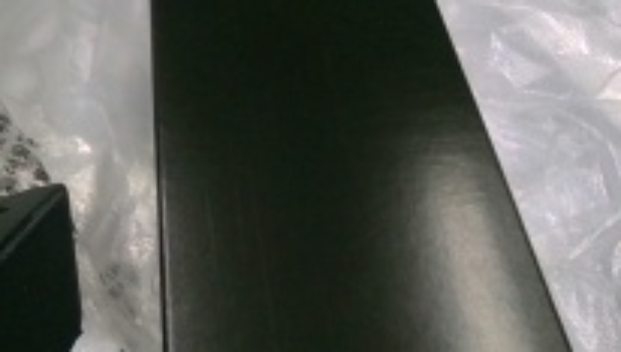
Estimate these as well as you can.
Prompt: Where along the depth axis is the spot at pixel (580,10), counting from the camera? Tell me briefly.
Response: 17.4 cm from the camera.

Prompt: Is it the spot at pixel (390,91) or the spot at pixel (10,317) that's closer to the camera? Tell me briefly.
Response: The spot at pixel (10,317) sits closer.

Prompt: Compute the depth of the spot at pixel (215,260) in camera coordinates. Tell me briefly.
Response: 8.2 cm from the camera.

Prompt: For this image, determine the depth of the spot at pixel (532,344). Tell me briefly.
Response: Somewhere near 7.7 cm.

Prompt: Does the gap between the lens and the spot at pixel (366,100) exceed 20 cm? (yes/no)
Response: no

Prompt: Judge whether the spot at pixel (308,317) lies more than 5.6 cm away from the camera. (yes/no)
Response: yes

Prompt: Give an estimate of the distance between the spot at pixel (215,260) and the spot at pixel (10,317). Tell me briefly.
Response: Estimated: 2.4 cm.

